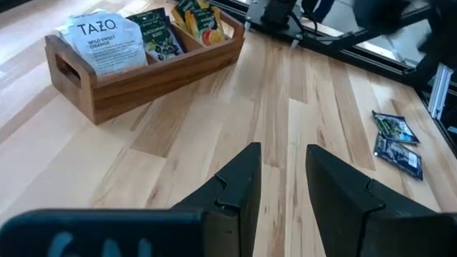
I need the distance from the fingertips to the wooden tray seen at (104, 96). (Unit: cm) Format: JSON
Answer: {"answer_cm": 23.1}
